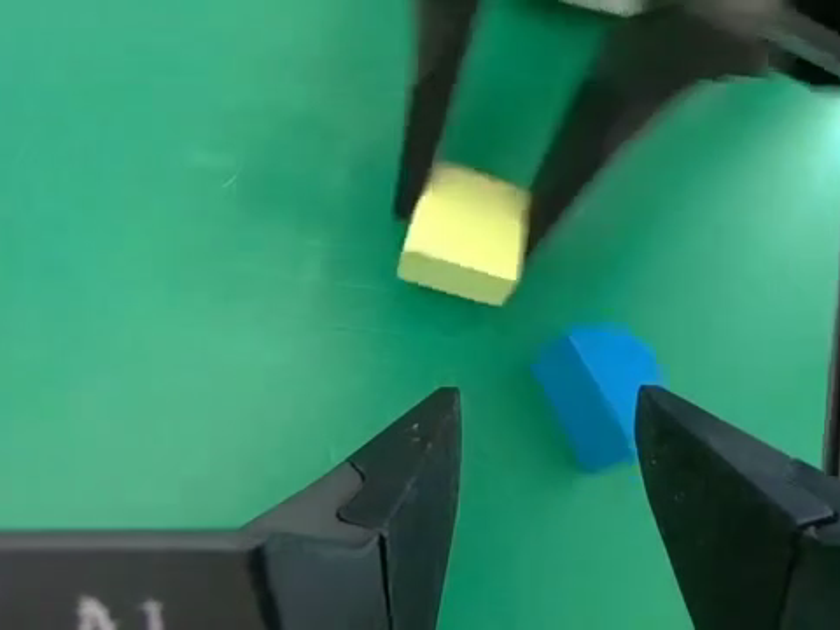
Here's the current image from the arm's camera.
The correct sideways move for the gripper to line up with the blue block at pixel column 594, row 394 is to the right.
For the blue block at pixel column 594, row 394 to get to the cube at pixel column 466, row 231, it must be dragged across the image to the left.
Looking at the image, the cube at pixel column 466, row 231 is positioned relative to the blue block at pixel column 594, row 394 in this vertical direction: up.
